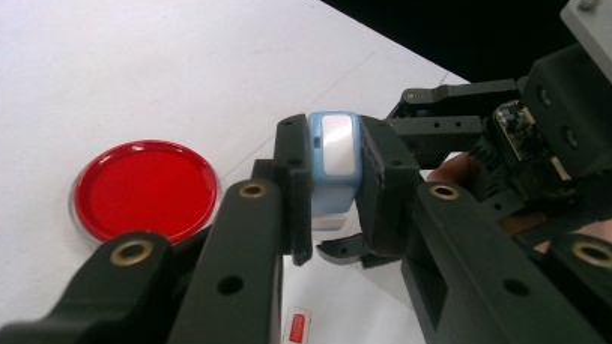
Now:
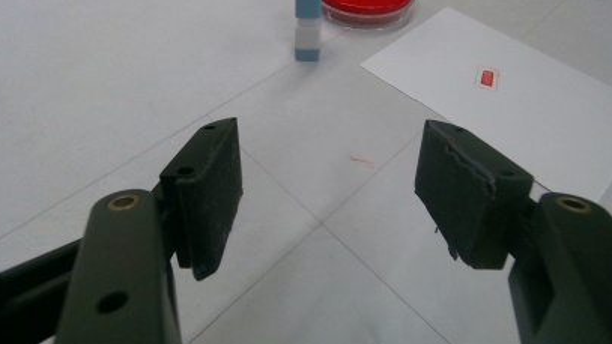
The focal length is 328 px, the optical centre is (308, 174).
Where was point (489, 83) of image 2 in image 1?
[299, 337]
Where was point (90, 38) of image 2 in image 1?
out of view
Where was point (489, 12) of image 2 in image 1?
hidden
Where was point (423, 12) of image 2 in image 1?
hidden
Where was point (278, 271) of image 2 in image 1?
out of view
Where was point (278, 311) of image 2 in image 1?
out of view
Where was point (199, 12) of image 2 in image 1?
out of view
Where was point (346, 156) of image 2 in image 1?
out of view
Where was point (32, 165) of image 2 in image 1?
out of view
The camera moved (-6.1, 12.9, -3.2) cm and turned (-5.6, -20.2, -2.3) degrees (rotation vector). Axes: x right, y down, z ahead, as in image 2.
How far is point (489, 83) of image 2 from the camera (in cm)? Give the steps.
In image 1: (299, 337)
Lens distortion: small
With the camera's turn undone = (299, 337) rotated by (5.6, 20.2, 2.3) degrees = (410, 307)
Disparity in y = 307 - 83 = 224 px
Pixels from centre = 307 - 174 = 133 px
Depth = (focal length · move down - pixels from centre · move ahead) / disparity = (328 · 12.9 - 133 · (-3.2)) / 224 = (4231.2 - (-425.6)) / 224 = 4656.8 / 224 = 20.8 cm
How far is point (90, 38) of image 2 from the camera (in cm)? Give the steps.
In image 1: out of view, so can't triangulate
Depth by eye ≈ 21.8 cm
